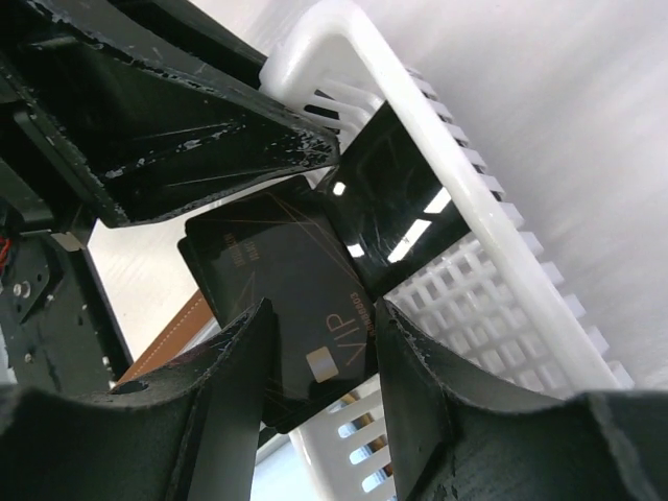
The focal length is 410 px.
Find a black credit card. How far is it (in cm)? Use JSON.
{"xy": [292, 282], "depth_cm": 14.4}
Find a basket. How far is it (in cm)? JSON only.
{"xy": [419, 136], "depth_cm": 9.6}
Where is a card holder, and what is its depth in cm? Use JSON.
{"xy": [172, 335], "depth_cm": 18.0}
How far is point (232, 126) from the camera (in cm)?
12.9
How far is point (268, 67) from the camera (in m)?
0.130
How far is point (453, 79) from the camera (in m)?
0.157
